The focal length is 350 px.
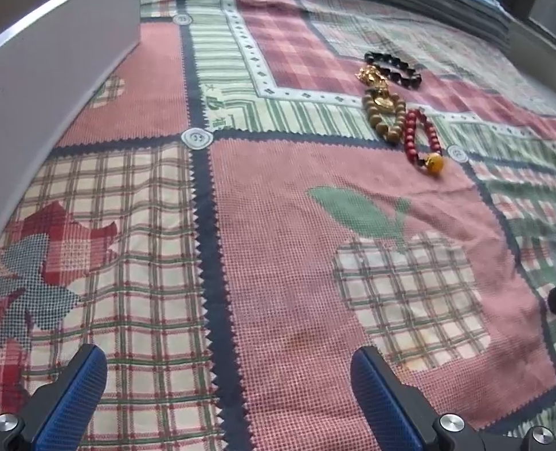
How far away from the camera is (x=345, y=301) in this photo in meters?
0.193

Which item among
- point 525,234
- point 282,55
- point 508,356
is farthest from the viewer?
point 282,55

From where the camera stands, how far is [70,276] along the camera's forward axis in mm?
165

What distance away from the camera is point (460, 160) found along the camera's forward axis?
314mm

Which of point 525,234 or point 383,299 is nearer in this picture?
point 383,299

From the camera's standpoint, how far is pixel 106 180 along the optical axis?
20.8 cm

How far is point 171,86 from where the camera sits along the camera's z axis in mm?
286

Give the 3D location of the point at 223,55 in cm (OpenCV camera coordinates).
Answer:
(-5.1, -17.8, 33.6)

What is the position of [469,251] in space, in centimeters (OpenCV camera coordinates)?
(14.5, 1.6, 24.0)

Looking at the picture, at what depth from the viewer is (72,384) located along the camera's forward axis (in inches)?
3.05

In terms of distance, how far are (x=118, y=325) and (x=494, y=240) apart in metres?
0.278

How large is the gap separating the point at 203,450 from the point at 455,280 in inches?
7.48

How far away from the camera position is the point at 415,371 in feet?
0.557

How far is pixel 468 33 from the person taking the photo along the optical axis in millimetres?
640

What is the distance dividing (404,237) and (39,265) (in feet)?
0.756

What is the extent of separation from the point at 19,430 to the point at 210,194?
0.174m

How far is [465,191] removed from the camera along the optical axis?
0.284 meters

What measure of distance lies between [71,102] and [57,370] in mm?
199

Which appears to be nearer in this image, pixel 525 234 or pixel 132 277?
pixel 132 277

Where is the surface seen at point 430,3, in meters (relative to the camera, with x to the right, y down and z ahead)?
(0.337, -0.468, 0.590)

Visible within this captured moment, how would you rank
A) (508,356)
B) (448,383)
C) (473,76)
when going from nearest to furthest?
(448,383) < (508,356) < (473,76)

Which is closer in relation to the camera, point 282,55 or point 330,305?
point 330,305

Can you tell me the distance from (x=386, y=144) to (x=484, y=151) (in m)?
0.147
